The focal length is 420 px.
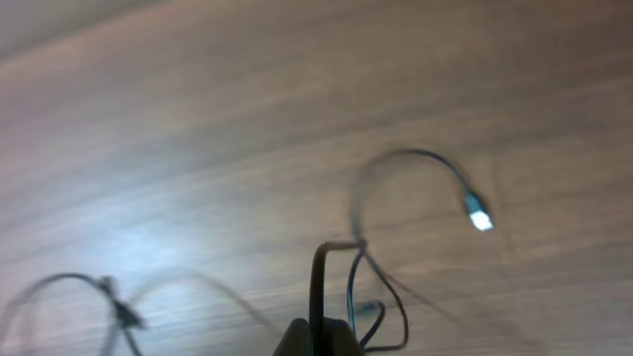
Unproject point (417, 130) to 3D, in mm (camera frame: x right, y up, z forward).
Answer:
(98, 46, 407)

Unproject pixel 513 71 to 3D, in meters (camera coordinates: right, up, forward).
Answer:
(0.187, 0.101, 0.396)

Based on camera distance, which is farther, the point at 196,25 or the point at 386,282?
the point at 196,25

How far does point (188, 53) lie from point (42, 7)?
0.20 metres

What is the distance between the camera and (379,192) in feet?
1.32

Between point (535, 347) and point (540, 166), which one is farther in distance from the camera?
point (540, 166)

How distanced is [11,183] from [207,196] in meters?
0.28

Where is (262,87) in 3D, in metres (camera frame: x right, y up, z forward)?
(-0.059, 0.099, 0.461)

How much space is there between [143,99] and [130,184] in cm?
10.3

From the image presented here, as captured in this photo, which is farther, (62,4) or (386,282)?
(62,4)

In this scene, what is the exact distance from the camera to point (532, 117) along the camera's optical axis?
1.255 feet

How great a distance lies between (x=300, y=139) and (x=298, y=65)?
84 millimetres

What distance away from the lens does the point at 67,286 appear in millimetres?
469

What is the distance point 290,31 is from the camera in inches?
18.41

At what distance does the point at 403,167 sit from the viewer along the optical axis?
0.40 m

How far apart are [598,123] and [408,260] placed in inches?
8.17

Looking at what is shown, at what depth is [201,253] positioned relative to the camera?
0.44 meters

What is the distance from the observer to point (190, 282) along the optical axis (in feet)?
1.42

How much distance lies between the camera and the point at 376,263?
15.33 inches

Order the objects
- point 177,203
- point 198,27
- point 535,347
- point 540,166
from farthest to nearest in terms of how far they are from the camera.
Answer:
point 198,27 → point 177,203 → point 540,166 → point 535,347

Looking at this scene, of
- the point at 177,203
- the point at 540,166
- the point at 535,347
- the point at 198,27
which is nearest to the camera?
the point at 535,347

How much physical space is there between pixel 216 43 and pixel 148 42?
0.10m

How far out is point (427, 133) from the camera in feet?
1.32
